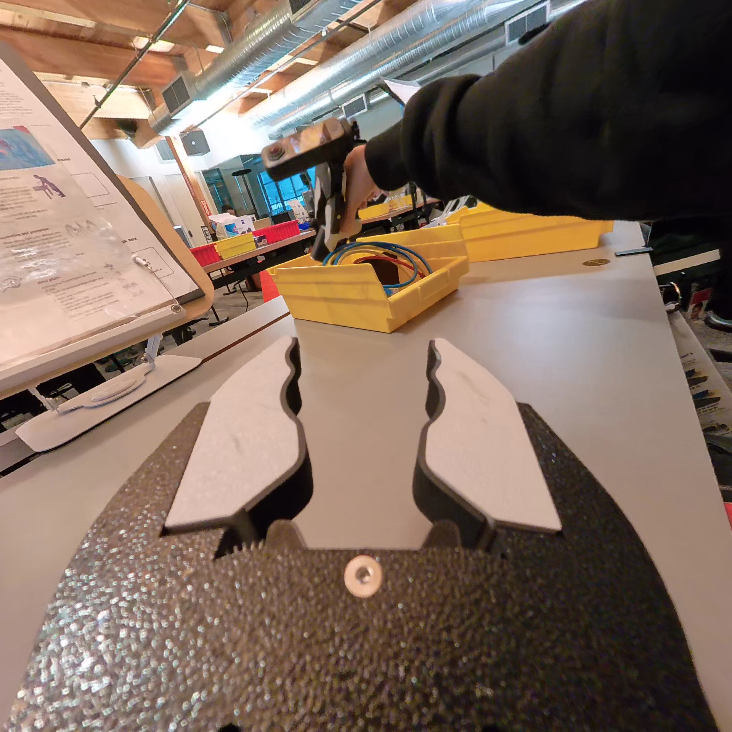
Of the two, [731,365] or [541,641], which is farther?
[731,365]

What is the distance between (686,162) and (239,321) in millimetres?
711

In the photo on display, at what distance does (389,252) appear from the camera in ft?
1.883

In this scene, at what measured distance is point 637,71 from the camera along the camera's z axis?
8.44 inches

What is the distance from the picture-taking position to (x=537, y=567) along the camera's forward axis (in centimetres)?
5.4

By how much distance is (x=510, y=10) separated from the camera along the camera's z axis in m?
4.353

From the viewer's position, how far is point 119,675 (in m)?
0.040

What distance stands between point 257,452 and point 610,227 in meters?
0.716

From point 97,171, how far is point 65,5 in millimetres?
4806

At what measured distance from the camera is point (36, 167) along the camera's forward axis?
15.25 inches

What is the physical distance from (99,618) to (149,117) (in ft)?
23.601

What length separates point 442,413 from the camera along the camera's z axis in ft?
0.282

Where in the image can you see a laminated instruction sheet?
(71, 222)

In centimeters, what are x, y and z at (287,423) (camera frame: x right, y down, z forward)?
(-2.1, 1.5, 8.3)

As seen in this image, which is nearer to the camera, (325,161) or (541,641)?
(541,641)

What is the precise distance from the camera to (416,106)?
336 millimetres

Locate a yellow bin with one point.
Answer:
(348, 295)

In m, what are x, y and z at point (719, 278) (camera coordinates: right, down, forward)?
(0.902, -0.223, 0.783)

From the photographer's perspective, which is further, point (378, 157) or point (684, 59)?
point (378, 157)
